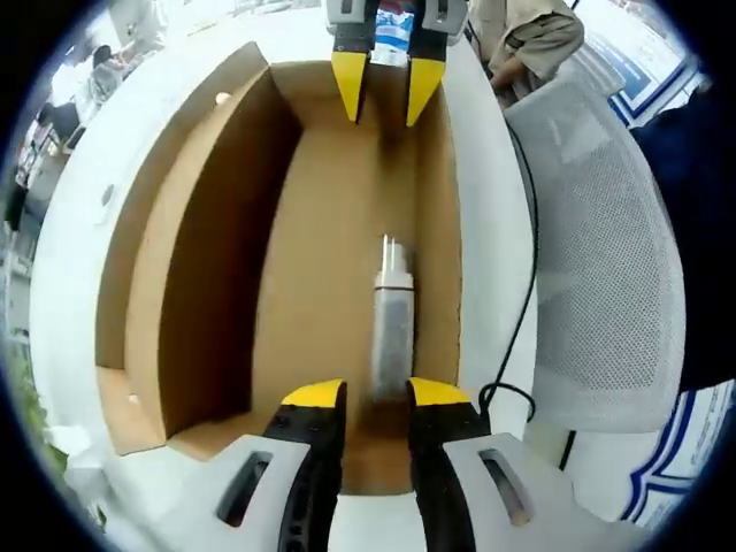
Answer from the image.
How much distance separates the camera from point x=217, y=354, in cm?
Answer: 14.1 centimeters
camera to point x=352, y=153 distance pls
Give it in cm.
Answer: 22.0 centimeters
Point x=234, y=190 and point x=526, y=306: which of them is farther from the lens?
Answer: point x=526, y=306
